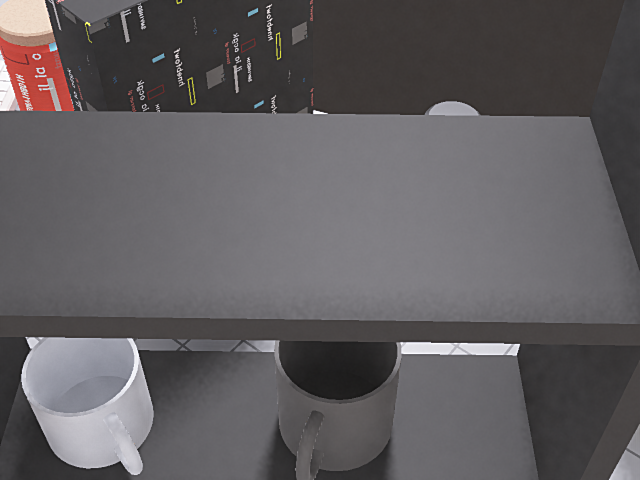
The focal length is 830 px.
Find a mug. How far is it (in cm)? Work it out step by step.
Position in the image: (336, 421)
Endpoints: (278, 410), (394, 410)
Apparent size = 394 − 278 = 116 px
Physical size ≈ 8.6 cm
Distance from the camera = focal length × physical size / apparent size = 830 × 8.6 / 116 = 61.5 cm
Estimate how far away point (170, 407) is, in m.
0.67
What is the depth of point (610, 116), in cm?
47.8
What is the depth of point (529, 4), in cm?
110.1
